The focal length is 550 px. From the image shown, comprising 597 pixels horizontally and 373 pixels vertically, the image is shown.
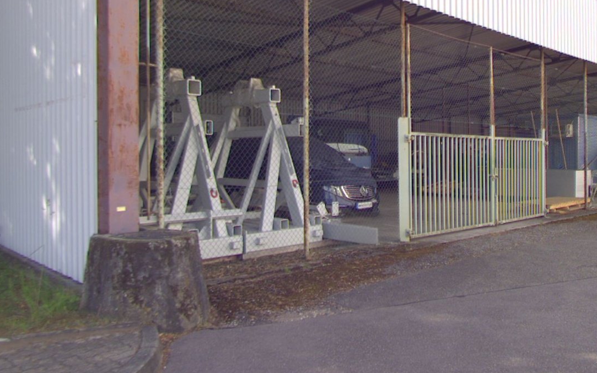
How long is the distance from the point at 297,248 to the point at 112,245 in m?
3.80

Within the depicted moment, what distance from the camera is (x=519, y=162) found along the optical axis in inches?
458

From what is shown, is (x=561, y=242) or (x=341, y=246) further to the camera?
(x=561, y=242)

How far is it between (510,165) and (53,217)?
8706 millimetres

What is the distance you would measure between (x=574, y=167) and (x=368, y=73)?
8.88 m

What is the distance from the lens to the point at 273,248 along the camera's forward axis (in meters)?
8.13

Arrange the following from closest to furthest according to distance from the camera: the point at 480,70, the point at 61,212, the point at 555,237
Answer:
the point at 61,212 → the point at 555,237 → the point at 480,70

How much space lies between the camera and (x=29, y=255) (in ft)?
26.2

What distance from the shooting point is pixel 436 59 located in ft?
66.0

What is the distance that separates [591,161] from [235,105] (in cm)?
1208

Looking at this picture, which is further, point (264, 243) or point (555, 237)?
point (555, 237)

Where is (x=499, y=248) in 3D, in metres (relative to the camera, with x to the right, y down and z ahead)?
(3.30, 0.97, 8.73)

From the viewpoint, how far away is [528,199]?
1195 cm

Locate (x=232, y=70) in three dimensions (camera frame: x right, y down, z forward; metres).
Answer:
(-2.07, -3.60, 17.74)

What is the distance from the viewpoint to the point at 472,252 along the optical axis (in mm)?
8337

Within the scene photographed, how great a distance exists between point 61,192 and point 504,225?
26.3 feet

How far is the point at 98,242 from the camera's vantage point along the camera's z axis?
17.1 feet

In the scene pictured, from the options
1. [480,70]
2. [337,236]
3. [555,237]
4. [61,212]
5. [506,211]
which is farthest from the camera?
[480,70]

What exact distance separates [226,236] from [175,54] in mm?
11677

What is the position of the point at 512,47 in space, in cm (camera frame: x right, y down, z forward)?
(742, -464, 1812)

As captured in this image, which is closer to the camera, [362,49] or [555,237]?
[555,237]

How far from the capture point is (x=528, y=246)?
29.1ft

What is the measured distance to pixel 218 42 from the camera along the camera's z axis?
16.3 meters
